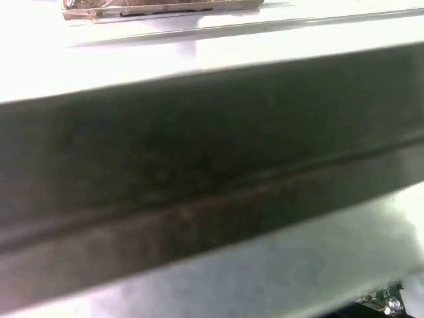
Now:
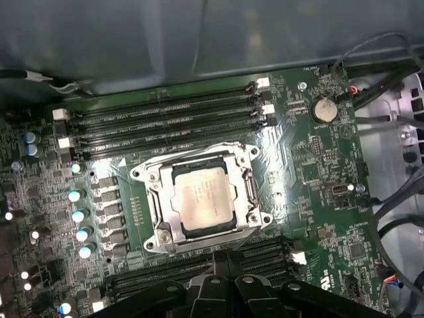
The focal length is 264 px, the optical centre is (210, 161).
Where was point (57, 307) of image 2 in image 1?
out of view
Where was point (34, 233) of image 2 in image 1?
out of view
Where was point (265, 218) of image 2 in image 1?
out of view
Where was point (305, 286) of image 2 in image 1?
on the gripper
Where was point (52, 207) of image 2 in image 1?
out of view
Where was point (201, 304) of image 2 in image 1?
on the gripper
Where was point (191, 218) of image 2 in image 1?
out of view
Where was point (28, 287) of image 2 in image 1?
out of view
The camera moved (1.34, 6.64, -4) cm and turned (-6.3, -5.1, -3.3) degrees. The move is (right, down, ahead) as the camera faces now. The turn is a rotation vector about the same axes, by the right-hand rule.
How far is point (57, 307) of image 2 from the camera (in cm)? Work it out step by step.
Match in image 1: out of view, so can't triangulate
Estimated depth ≈ 19.0 cm
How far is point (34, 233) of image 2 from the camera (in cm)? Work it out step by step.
Match in image 1: out of view, so can't triangulate
Estimated depth ≈ 17.9 cm
